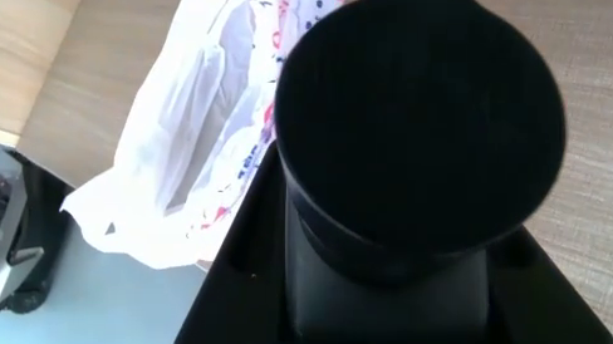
Less than 0.4 m from the camera: is that where the surface at column 579, row 202 is? (Y/N)
Y
How far into the scene is the surface at column 111, row 180, counting from the camera? Reply in plain English.
The image puts the surface at column 111, row 180 at a depth of 0.43 m.
What's the depth to the surface at column 142, row 182? Reply in plain English.
From where the picture was taken, the surface at column 142, row 182 is about 0.46 m away.
What distance separates the surface at column 220, row 171 from the camera? Reply in plain English.
From the look of it, the surface at column 220, row 171 is 0.37 m from the camera.
Need depth of the surface at column 263, row 53 from the camera. Reply in plain English.
The surface at column 263, row 53 appears at a camera distance of 0.38 m.
What is the Euclidean distance between the surface at column 124, row 103 and the surface at column 579, row 202? Reply in plain English.
The distance separating the surface at column 124, row 103 and the surface at column 579, row 202 is roughly 0.52 m.
Depth of the surface at column 124, row 103 from the viewer? Reply in plain English.
The surface at column 124, row 103 lies at roughly 0.55 m from the camera.
